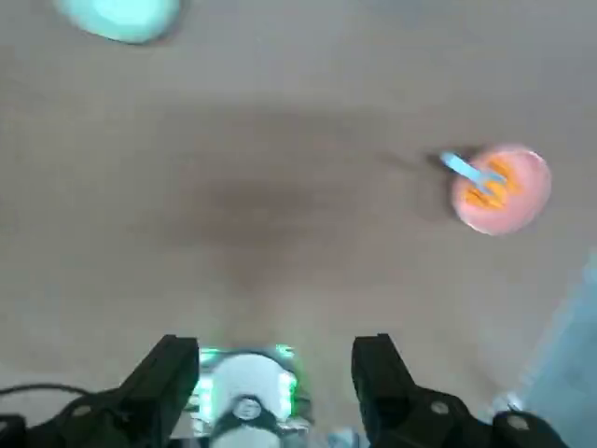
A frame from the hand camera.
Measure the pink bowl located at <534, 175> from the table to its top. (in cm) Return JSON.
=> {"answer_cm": 6.2}
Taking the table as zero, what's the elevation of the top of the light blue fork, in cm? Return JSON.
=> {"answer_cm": 5.8}
